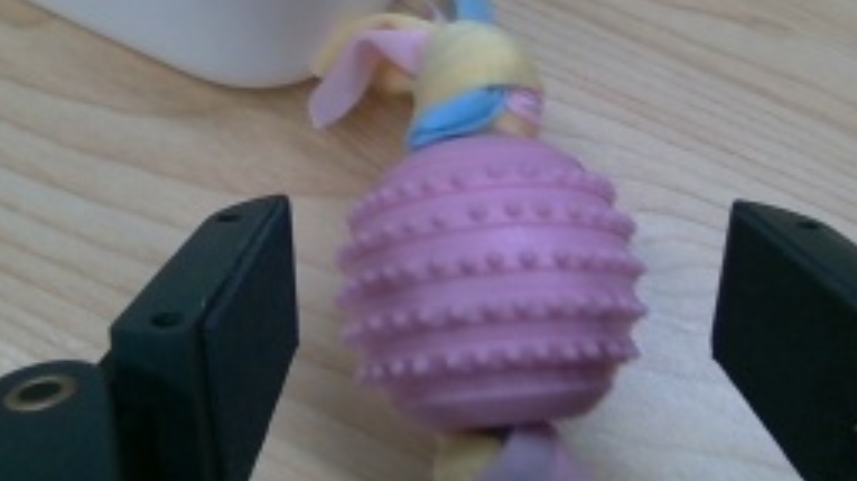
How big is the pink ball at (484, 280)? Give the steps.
Physical size ~ 5.0 cm
Endpoints: (340, 299), (636, 262)
Size in the image = sqrt((636 - 340)**2 + (299 - 262)**2) = 298 px
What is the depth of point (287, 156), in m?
0.18
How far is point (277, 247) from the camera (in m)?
0.10
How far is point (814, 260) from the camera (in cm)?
8.3
